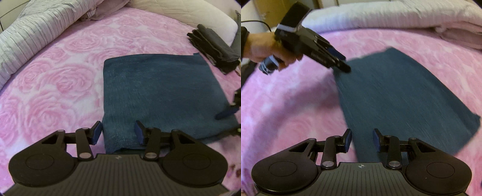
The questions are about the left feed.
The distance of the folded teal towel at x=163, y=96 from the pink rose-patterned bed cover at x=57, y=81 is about 20 centimetres.
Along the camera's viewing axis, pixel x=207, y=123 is 14 centimetres out.
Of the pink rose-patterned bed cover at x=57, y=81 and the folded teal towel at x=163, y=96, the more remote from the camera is the pink rose-patterned bed cover.
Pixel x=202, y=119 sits 14 centimetres from the camera.
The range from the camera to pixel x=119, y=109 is 16 centimetres.
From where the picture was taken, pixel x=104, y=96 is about 18 centimetres away.
